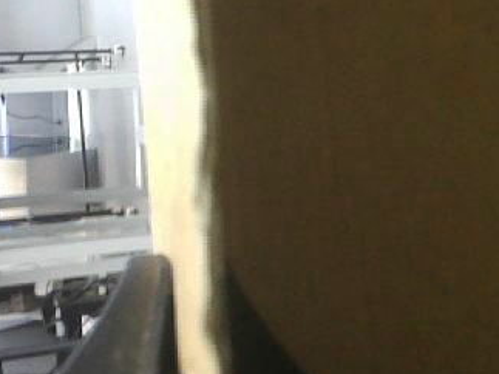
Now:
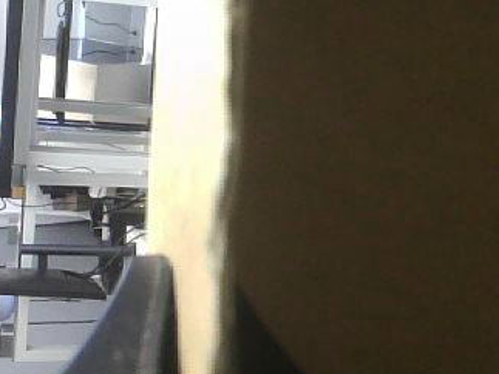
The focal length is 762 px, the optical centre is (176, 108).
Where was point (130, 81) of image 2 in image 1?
[61, 170]
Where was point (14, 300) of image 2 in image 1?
out of view
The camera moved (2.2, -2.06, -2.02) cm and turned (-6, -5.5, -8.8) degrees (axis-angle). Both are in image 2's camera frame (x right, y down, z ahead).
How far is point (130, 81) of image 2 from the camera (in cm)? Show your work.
Match in image 1: (61, 170)
Lens distortion: small
Without the rotation = (61, 170) rotated by (6, 5.5, 8.8) degrees = (133, 78)
Disparity in x = 133 - 130 = 3 px, too small to triangulate
Estimated depth ≈ 463.6 cm
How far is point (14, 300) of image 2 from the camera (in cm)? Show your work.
Match in image 1: out of view, so can't triangulate
Estimated depth ≈ 314.1 cm
